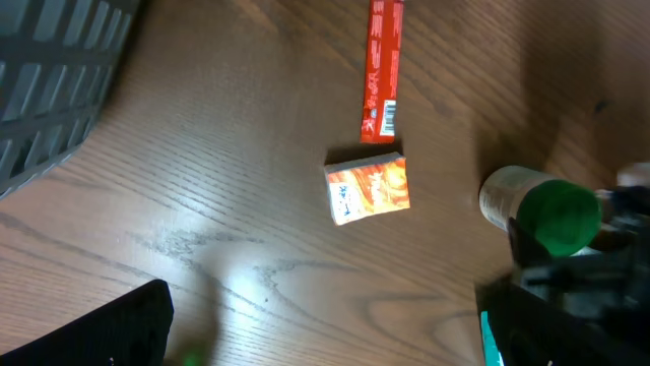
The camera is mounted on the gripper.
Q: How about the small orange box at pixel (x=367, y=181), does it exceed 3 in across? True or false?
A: False.
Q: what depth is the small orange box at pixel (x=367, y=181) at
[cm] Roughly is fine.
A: 30 cm.
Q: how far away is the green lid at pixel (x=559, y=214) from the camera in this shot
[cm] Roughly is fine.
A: 28 cm.
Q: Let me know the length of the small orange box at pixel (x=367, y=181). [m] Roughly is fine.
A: 0.07 m.
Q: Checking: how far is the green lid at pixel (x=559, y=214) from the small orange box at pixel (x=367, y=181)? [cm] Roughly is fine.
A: 16 cm.
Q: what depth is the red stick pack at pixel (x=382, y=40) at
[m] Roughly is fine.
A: 0.29 m.
